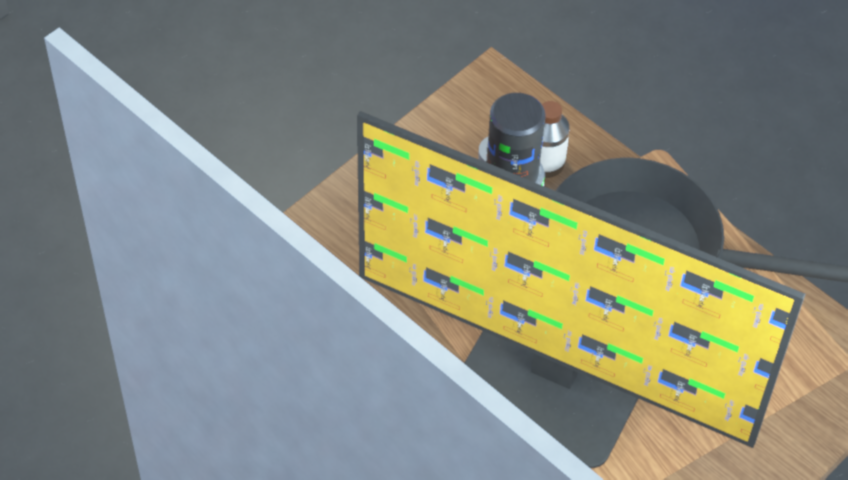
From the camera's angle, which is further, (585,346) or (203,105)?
(203,105)

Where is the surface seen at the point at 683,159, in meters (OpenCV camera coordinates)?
(0.467, -0.145, 3.445)

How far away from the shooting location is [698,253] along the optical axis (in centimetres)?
208.3

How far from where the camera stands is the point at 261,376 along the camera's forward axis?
2143mm

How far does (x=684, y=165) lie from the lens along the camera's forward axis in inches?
135.32

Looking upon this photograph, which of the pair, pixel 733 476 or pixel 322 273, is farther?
pixel 733 476

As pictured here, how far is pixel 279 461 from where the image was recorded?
89.82 inches

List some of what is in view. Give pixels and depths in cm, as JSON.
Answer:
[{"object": "monitor", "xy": [569, 296], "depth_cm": 226.0}]

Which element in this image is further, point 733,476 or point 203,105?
point 203,105

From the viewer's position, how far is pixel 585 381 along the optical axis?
2450mm

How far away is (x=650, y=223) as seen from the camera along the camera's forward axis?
2.600 metres

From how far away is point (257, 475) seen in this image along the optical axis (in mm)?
2378

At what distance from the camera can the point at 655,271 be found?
214.0 centimetres

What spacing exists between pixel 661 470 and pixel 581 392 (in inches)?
5.62

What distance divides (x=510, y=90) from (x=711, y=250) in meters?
0.391

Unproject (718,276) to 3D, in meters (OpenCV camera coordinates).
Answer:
(0.322, 0.040, 2.092)

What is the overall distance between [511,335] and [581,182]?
310 mm

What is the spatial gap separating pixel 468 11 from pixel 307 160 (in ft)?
1.519
